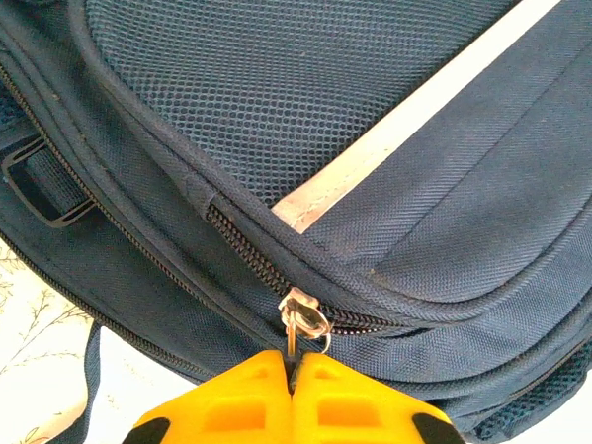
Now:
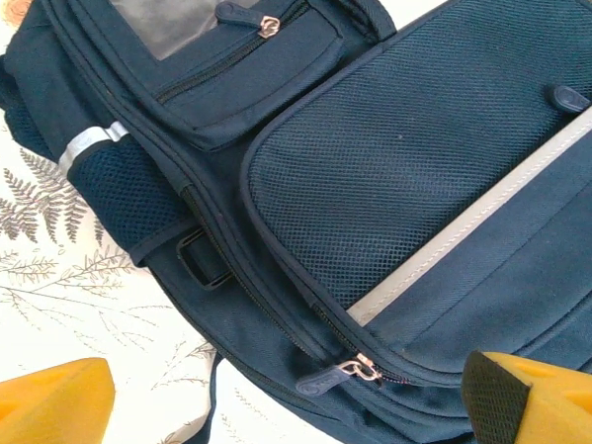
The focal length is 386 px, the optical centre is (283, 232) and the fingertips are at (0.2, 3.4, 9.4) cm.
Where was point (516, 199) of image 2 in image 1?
[500, 63]
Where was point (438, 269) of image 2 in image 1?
[409, 149]
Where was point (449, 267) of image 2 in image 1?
[424, 147]
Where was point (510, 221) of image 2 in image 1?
[497, 89]
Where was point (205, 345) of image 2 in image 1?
[76, 308]
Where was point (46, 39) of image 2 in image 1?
out of view
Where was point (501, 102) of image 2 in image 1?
out of view
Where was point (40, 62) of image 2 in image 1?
out of view
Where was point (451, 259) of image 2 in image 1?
[425, 136]
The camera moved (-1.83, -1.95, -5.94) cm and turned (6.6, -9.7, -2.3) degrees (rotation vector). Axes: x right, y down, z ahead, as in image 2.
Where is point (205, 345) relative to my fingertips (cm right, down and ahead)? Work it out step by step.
Match in image 1: (76, 308)
Lens distortion: small
Corrected for the turn = (76, 308) rotated by (-6.6, 9.7, 2.3) degrees = (146, 341)
Disparity in x = 146 - 205 = -59 px
Pixels from centre = 146 - 283 = -137 px
Depth = (focal length × move right - pixels from centre × move ahead) / disparity = (386 × (-1.83) - (-137) × (-5.94)) / (-59) = (-706.38 - 813.78) / (-59) = -1520.16 / (-59) = 25.8 cm
Right of the camera = (x - centre x) × depth / focal length = (205 - 283) × 25.8 / 386 = -5.2 cm
Down from the camera = (y - centre y) × depth / focal length = (345 - 232) × 25.8 / 386 = 7.6 cm
Offset = (right, down, depth) - fingertips = (-5.2, 7.6, 25.8) - (0.2, 3.4, 9.4) = (-5.4, 4.2, 16.4) cm
Would closing now pinch that exact spot? no
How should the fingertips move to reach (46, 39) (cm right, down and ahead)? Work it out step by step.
Match in image 1: out of view, so can't triangulate
Depth ≈ 22.7 cm
Right of the camera ≈ -14.1 cm
Down from the camera ≈ -11.5 cm
Offset = (right, down, depth) - fingertips = (-14.1, -11.5, 22.7) - (0.2, 3.4, 9.4) = (-14.3, -14.9, 13.3) cm
Would closing now pinch that exact spot? no
